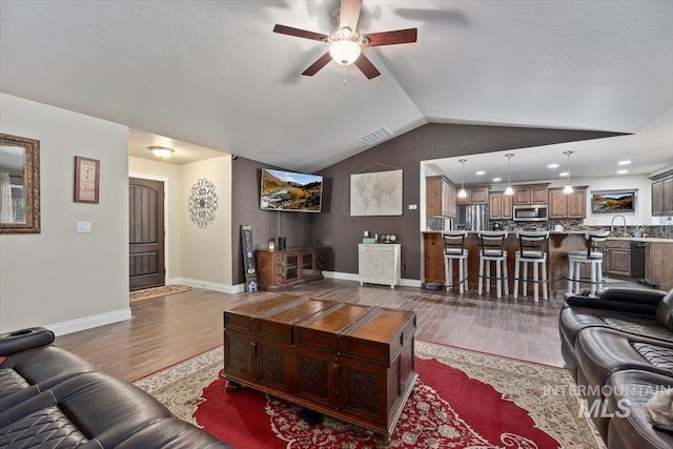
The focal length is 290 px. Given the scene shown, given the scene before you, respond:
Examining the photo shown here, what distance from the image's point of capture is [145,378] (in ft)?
7.39

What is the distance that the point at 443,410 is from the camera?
1.85m

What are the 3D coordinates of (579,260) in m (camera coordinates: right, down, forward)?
(3.72, 0.55, 4.39)

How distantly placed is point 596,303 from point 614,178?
7.21m

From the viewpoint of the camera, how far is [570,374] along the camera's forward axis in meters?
2.27

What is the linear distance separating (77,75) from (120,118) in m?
0.81

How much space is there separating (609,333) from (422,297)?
125 inches

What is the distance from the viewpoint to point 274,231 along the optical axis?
20.4ft

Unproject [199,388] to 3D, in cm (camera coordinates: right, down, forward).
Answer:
(-101, 121, 211)

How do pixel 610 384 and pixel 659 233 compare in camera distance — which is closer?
pixel 610 384

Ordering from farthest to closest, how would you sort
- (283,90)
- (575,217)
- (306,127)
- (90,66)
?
(575,217) → (306,127) → (283,90) → (90,66)

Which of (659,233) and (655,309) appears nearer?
(655,309)

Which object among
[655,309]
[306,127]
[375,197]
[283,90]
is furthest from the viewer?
[375,197]

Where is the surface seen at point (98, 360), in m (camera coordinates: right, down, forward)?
(-2.13, 1.21, 2.56)

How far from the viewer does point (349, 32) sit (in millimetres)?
2314

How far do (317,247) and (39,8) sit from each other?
521 cm

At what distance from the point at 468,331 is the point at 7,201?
5.02 m

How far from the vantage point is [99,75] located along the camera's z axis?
2.82 meters

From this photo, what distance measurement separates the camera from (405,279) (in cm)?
589

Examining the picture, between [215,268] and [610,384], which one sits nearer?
[610,384]

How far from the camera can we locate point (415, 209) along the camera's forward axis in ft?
19.0

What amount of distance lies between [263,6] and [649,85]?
12.4ft

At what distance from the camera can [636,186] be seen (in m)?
7.04
